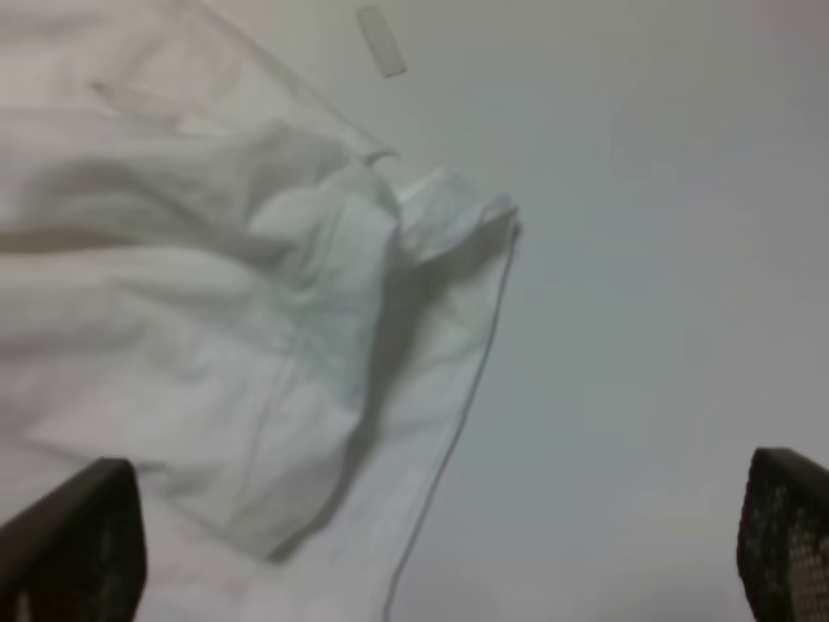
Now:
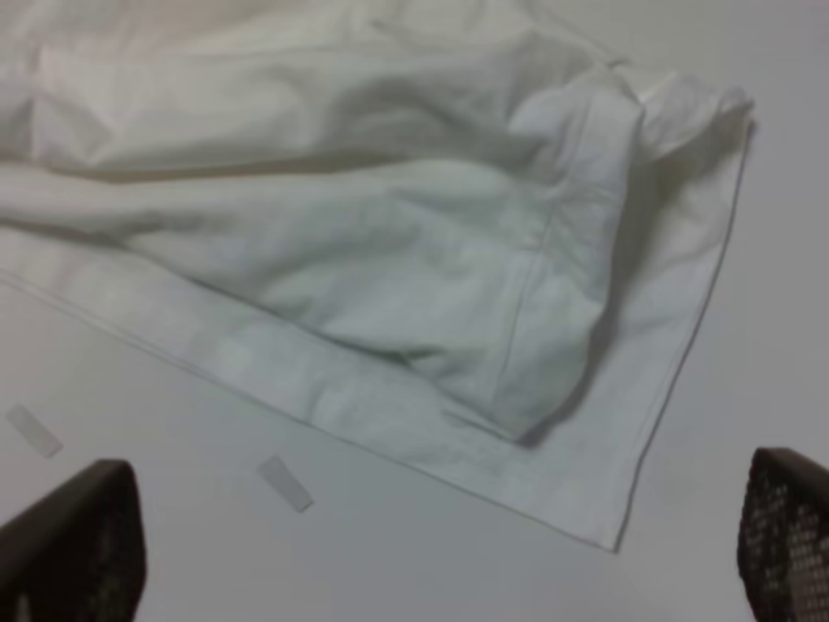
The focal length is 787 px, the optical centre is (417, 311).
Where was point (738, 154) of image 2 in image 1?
[504, 257]
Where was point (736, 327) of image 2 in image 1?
[496, 430]
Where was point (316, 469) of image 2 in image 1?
hidden
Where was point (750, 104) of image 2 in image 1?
[515, 210]
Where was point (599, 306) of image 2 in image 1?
[354, 415]
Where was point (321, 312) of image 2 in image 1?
[29, 412]
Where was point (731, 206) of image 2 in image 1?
[495, 307]
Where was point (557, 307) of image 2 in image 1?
[307, 418]
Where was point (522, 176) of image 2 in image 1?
[269, 276]
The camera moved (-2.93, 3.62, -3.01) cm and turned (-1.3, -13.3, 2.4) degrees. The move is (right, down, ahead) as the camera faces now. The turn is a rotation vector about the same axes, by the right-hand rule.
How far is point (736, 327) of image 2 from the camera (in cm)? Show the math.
Same point in image 1: (496, 430)
Lens distortion: small
With the camera's turn undone = (496, 430) rotated by (1.3, 13.3, -2.4) degrees = (693, 410)
Shift in y = 410 - 327 = 83 px
Pixels from centre = 410 - 311 = 99 px
Depth = (focal length × move down - pixels from centre × move ahead) / shift = (787 × 3.62 - 99 × (-3.01)) / 83 = (2848.94 - (-297.99)) / 83 = 3146.93 / 83 = 37.9 cm
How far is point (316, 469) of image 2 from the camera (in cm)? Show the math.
Same point in image 1: hidden, so can't triangulate
Depth ≈ 37.7 cm
